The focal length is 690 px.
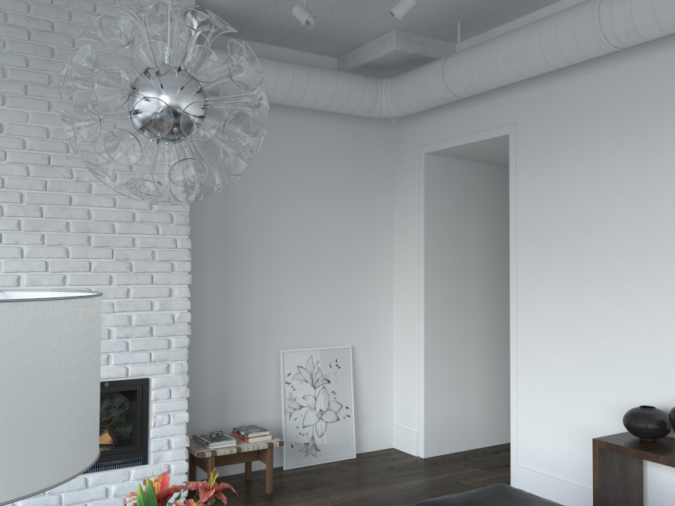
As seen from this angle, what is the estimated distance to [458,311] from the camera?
568 centimetres

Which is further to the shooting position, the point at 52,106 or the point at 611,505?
the point at 52,106

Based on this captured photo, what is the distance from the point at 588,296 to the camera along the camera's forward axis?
4115 millimetres

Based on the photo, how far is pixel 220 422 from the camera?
16.4ft

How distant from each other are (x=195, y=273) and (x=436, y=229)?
1.96m

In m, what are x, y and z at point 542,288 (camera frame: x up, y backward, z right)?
(-0.23, -4.43, 1.33)

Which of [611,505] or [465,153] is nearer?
[611,505]

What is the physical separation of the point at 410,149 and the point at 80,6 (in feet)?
9.00

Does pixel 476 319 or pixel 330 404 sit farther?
pixel 476 319

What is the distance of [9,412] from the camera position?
2.27 ft

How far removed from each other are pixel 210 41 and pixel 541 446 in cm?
355

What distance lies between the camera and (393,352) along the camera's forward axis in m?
5.81

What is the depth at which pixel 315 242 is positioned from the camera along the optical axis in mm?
5437

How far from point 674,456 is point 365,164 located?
3.31m

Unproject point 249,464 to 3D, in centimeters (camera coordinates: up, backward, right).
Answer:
(-150, -490, -62)

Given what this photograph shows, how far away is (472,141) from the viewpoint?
5.03 meters

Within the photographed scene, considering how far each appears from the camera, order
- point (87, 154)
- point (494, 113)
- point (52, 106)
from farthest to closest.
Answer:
point (494, 113)
point (52, 106)
point (87, 154)

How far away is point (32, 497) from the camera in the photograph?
3.83m

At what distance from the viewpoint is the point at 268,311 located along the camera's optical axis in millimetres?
5221

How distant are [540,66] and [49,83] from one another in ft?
9.30

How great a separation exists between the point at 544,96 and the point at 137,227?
107 inches

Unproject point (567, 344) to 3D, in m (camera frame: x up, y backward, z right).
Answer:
(-0.57, -4.25, 1.43)

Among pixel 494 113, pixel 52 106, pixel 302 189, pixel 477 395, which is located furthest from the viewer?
pixel 477 395
